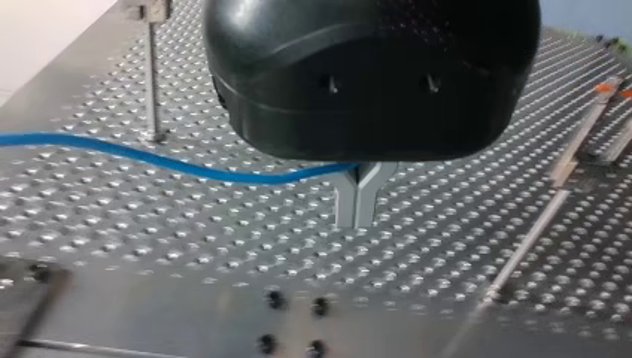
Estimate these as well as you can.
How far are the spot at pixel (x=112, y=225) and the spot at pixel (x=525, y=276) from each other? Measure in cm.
~30.2cm.
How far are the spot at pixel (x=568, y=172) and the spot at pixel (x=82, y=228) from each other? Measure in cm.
~30.1cm.
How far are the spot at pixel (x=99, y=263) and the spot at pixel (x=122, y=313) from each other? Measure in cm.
~4.2cm.
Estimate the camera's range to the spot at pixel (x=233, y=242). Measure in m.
~0.320m.
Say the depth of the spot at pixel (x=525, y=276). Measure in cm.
~34.5cm.
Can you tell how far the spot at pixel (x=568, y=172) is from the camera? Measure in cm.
~24.6cm.
